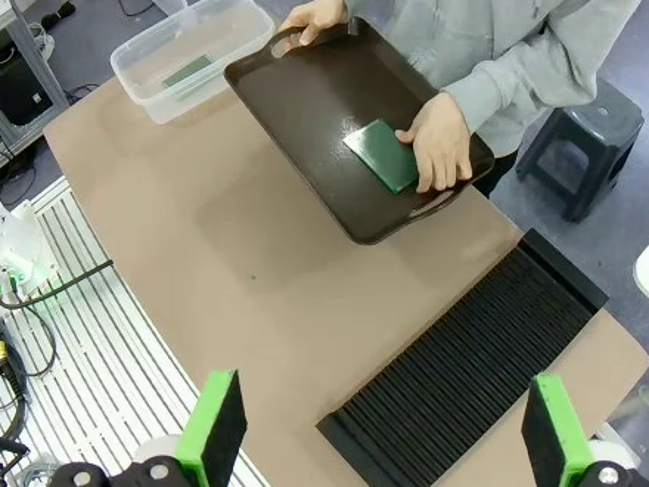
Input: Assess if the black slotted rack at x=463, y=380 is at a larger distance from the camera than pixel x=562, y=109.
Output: No
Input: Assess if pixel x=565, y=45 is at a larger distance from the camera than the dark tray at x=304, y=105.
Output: No
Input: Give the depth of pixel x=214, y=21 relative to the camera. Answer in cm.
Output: 112.3 cm
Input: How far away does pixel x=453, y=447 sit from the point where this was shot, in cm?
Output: 72.4 cm
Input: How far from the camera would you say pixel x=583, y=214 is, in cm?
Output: 180.7 cm
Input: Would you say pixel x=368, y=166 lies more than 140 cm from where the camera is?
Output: No
